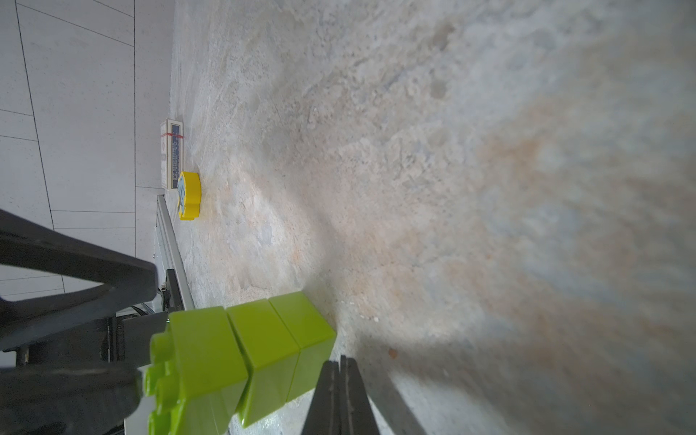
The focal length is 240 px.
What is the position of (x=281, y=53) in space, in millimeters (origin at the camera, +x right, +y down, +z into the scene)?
(-32, -94, 139)

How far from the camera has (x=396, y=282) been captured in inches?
3.35

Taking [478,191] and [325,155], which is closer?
[478,191]

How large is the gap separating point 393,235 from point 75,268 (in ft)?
0.48

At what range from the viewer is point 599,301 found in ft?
0.16

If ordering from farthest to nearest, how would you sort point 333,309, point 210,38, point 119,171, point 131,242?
1. point 131,242
2. point 119,171
3. point 210,38
4. point 333,309

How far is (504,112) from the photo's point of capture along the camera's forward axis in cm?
6.0

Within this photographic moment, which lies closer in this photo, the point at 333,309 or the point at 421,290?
the point at 421,290

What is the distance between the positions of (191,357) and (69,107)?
0.57 metres

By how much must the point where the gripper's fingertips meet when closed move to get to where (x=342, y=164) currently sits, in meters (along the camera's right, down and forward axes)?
(0.002, -0.076, 0.009)

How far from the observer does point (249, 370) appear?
84 millimetres

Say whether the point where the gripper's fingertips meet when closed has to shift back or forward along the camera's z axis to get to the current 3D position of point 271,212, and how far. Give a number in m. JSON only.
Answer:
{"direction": "forward", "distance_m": 0.059}

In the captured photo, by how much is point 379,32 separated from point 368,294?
0.294 ft

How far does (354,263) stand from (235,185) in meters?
0.14

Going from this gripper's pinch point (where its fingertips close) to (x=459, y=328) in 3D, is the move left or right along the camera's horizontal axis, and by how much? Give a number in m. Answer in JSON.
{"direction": "right", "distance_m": 0.035}

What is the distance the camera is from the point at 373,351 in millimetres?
95

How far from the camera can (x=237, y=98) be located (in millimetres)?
191

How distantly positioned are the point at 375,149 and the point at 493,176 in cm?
4.1

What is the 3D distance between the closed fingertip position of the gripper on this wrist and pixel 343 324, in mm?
17

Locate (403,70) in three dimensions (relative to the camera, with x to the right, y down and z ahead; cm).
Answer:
(2.2, -4.9, 8.1)

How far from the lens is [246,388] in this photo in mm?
84

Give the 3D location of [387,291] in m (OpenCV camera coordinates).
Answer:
(0.018, 0.021, 0.088)

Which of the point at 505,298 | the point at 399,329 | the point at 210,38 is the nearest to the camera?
the point at 505,298

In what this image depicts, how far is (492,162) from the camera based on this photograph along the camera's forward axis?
2.46 inches

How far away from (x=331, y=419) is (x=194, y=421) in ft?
0.14

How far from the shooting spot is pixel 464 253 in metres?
0.07

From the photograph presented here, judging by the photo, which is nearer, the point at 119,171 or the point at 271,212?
the point at 271,212
